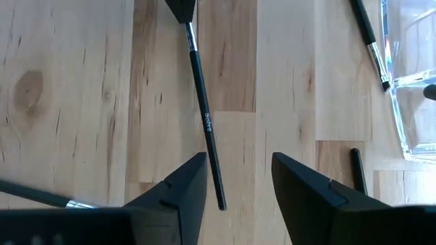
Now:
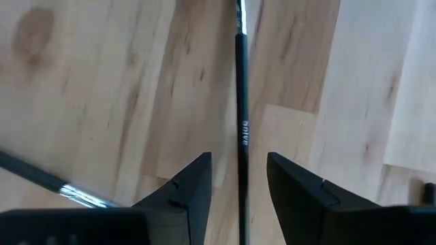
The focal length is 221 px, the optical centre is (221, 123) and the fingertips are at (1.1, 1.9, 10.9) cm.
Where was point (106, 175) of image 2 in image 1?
[100, 188]
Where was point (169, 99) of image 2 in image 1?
[139, 121]
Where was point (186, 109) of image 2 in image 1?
[153, 127]
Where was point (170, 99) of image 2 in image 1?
[140, 121]
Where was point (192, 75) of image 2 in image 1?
[153, 100]
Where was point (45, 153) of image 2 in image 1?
[51, 180]
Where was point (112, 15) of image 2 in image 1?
[86, 65]
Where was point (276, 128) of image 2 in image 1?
[225, 128]
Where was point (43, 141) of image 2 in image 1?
[48, 171]
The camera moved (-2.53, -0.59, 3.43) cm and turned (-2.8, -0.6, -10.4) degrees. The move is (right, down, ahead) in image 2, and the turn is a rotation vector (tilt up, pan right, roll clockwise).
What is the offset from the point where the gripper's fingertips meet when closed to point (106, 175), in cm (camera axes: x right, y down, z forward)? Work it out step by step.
In image 1: (100, 188)
Lens distortion: small
Corrected for the turn = (100, 188) rotated by (2.8, 0.6, 10.4) degrees = (96, 154)
Disparity in y = 154 - 175 = -21 px
Pixels from centre = 154 - 123 = 31 px
Depth = (focal length × move down - pixels from centre × move ahead) / disparity = (221 × (-0.59) - 31 × 3.43) / (-21) = (-130.39 - 106.33) / (-21) = -236.72 / (-21) = 11.3 cm
Right of the camera = (x - centre x) × depth / focal length = (106 - 221) × 11.3 / 221 = -5.9 cm
Down from the camera = (y - centre y) × depth / focal length = (175 - 123) × 11.3 / 221 = 2.7 cm
Offset = (right, down, depth) - fingertips = (-5.9, 2.7, 11.3) - (1.1, 1.9, 10.9) = (-7.0, 0.8, 0.4) cm
Would the fingertips close on that exact spot? no
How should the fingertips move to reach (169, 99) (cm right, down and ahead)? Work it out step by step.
In image 1: (139, 121)
Lens distortion: small
Corrected for the turn = (139, 121) rotated by (2.8, 0.6, 10.4) degrees = (144, 96)
Disparity in x = 144 - 169 = -25 px
Pixels from centre = 144 - 221 = -77 px
Depth = (focal length × move right - pixels from centre × move ahead) / disparity = (221 × (-2.53) - (-77) × 3.43) / (-25) = (-559.13 - (-264.11)) / (-25) = -295.02 / (-25) = 11.8 cm
Right of the camera = (x - centre x) × depth / focal length = (169 - 221) × 11.8 / 221 = -2.8 cm
Down from the camera = (y - centre y) × depth / focal length = (99 - 123) × 11.8 / 221 = -1.3 cm
Offset = (right, down, depth) - fingertips = (-2.8, -1.3, 11.8) - (1.1, 1.9, 10.9) = (-3.9, -3.2, 0.9) cm
Would the fingertips close on that exact spot? no
